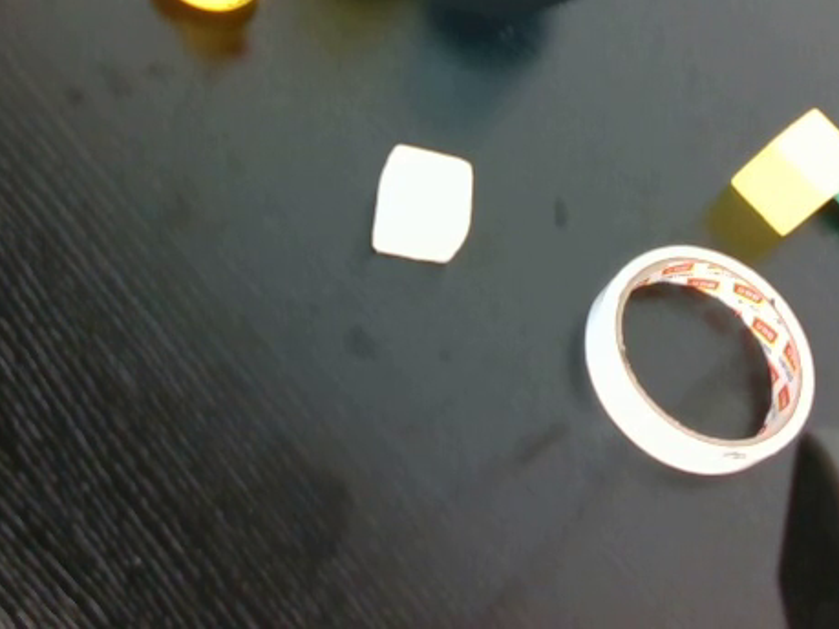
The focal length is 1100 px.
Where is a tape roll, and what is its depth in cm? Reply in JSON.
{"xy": [704, 271], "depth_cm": 47.9}
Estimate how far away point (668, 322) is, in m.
0.48
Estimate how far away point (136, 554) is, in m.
0.38
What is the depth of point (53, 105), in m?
0.45
